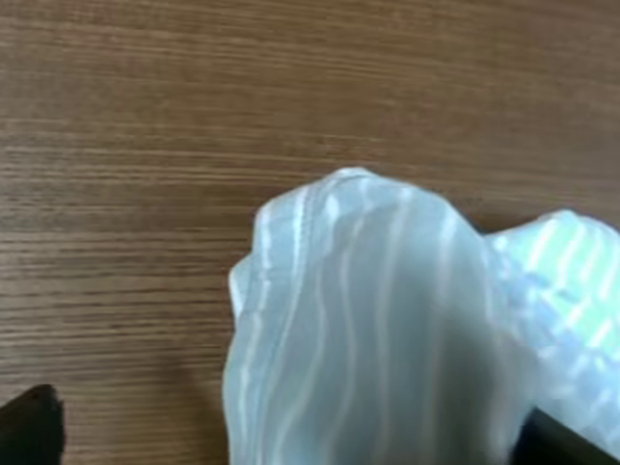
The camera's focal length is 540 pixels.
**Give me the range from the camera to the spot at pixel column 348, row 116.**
7.4 inches

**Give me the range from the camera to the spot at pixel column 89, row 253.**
6.1 inches

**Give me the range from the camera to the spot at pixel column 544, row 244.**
6.8 inches

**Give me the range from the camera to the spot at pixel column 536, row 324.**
6.5 inches

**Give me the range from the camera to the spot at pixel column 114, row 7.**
6.7 inches

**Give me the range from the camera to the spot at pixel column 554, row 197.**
8.1 inches

